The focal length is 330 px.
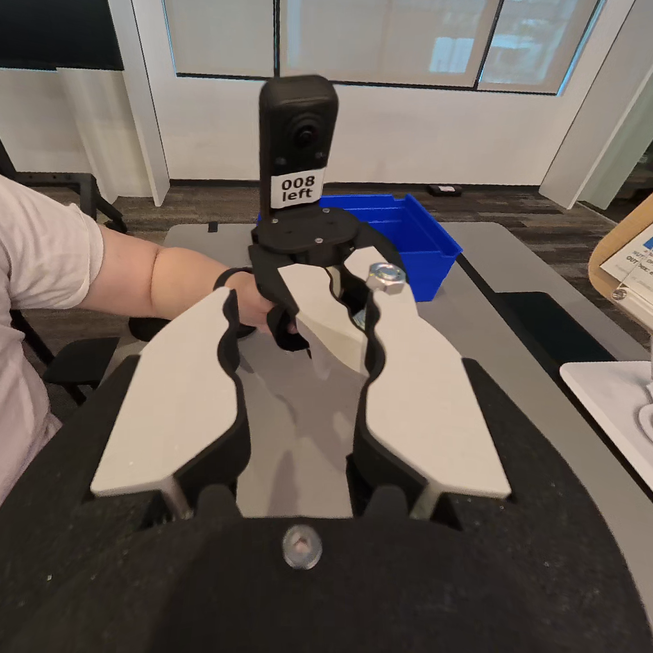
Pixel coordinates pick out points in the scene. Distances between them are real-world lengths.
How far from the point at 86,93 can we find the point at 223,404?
286.5cm

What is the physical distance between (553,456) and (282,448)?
12.34 inches

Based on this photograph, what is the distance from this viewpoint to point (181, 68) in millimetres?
2200

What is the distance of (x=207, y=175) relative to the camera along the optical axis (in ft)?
8.663

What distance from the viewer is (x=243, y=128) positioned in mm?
2456

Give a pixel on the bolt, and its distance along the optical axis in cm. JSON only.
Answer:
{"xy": [386, 279], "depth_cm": 15.1}

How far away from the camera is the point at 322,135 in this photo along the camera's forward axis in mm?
197

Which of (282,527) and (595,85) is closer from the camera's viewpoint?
(282,527)

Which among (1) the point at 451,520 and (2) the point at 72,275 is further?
(2) the point at 72,275

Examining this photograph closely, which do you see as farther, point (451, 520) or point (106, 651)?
point (451, 520)

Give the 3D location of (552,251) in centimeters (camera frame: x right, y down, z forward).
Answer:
(151.7, -51.8, 234.8)

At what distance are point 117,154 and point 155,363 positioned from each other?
288.9 cm

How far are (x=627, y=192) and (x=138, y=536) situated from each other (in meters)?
4.268

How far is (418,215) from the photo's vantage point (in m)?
0.599

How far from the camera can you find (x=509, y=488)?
0.064m

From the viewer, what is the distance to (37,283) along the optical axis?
0.315 meters

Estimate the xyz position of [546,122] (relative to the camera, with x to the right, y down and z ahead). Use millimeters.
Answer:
(1814, -1709, 2838)

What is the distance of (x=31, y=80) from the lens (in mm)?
1964
